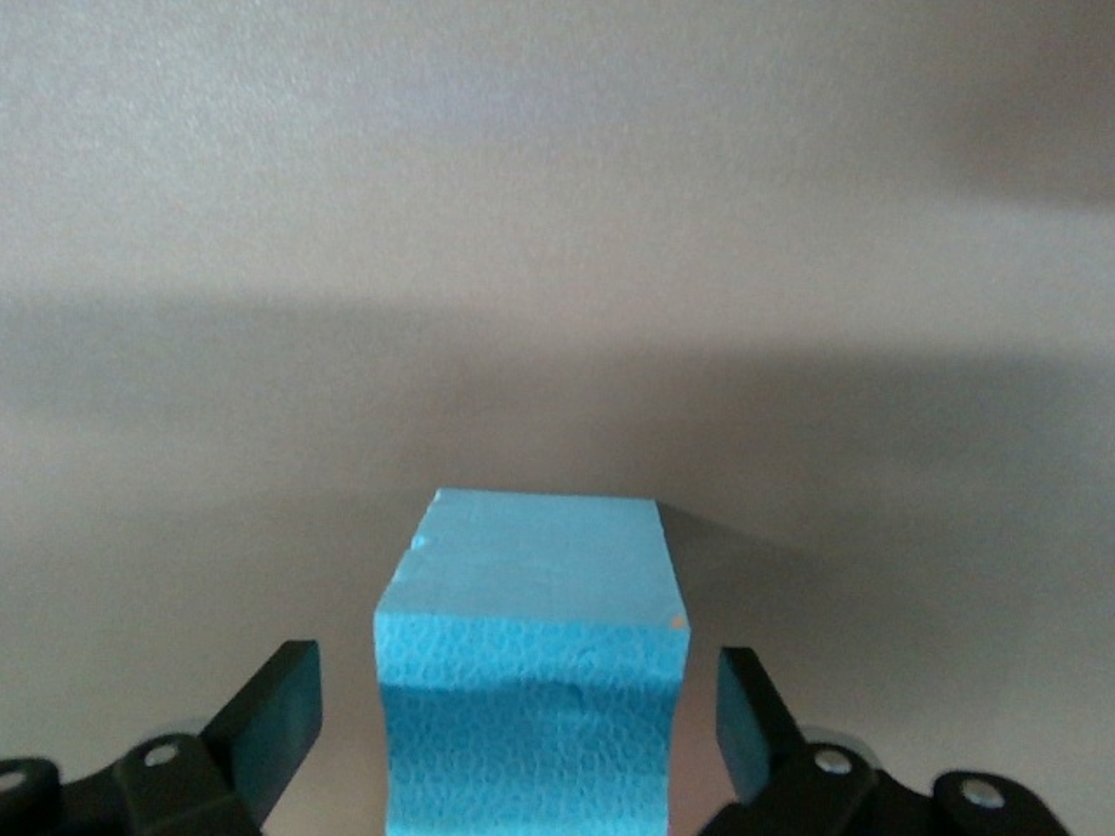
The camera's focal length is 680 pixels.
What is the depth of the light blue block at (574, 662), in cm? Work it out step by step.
True size ≈ 5.7 cm
Opposite edges: (377, 662), (683, 662)
Size in the image = 683 - 377 = 306 px
Depth = focal length · true size / size in the image = 680 · 5.7 / 306 = 12.7 cm
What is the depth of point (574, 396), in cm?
17.3
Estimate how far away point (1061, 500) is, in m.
0.179
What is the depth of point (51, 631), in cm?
19.3
